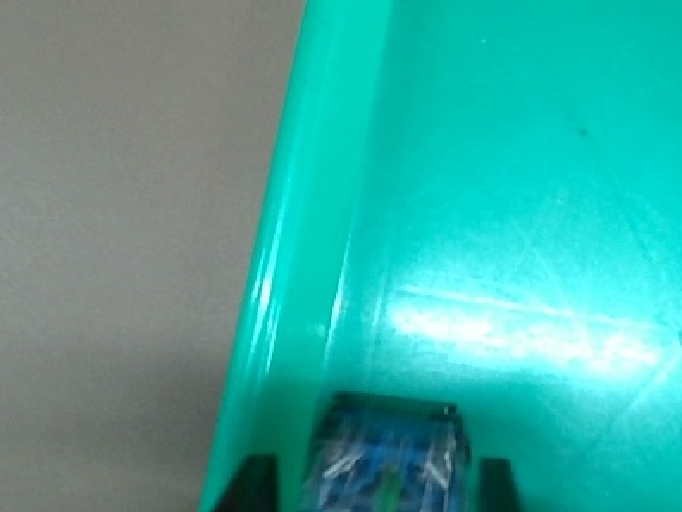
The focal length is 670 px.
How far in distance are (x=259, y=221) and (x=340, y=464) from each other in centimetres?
7.5

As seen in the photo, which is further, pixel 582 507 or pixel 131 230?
pixel 131 230

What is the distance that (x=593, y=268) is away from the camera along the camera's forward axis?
194mm

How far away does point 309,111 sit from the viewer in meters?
0.200

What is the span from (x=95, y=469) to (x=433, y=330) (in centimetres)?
11.2

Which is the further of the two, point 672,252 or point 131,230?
point 131,230

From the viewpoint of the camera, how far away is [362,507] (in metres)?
0.149

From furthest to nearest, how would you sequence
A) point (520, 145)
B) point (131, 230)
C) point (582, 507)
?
point (131, 230), point (520, 145), point (582, 507)

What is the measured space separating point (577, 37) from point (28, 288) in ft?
0.645

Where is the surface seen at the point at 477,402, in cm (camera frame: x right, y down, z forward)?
(4.1, 4.3, 19.5)

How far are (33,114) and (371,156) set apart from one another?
11.8 centimetres

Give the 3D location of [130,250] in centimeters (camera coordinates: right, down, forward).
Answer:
(-6.7, -0.2, 22.5)

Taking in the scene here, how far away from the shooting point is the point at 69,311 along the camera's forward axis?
225 millimetres

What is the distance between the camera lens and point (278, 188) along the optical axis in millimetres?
197

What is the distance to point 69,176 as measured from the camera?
23.4 centimetres

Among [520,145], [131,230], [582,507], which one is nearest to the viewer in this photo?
[582,507]

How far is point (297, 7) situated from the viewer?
9.01 inches

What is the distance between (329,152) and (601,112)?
0.284ft

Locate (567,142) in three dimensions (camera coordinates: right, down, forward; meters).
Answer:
(0.071, -0.036, 0.203)

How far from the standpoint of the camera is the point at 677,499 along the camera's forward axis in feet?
0.586

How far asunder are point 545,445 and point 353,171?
101 millimetres

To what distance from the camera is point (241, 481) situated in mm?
147

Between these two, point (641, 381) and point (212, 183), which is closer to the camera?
point (641, 381)
